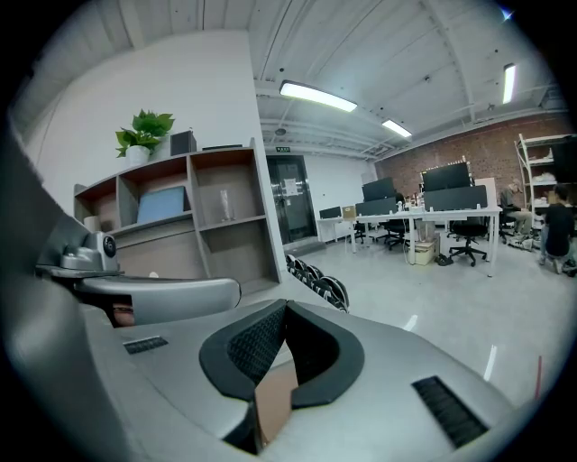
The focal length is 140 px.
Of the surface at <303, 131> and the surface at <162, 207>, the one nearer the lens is the surface at <162, 207>.
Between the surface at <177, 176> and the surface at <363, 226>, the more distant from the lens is the surface at <363, 226>.
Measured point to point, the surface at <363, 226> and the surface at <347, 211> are 0.89 m apart.
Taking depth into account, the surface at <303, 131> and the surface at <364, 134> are 1.76 m apart.
